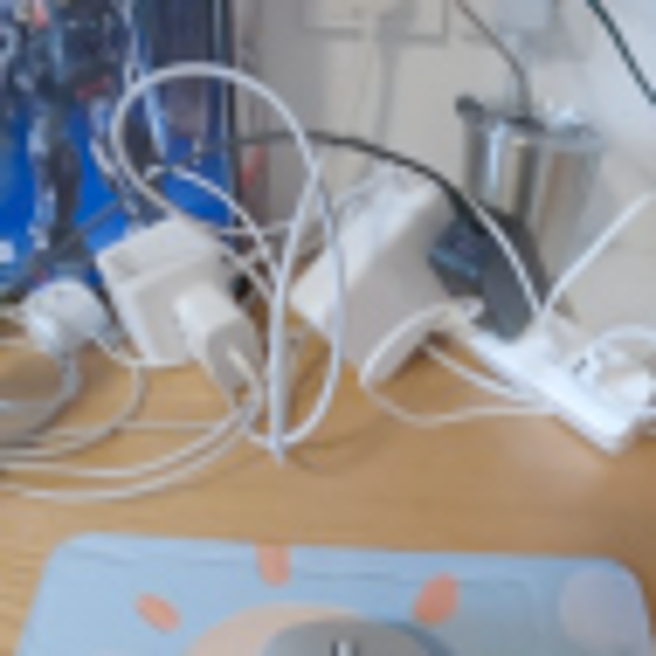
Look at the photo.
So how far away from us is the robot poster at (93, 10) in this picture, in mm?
284 mm

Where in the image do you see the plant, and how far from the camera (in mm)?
The camera can't see the plant from here.

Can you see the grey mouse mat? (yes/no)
yes

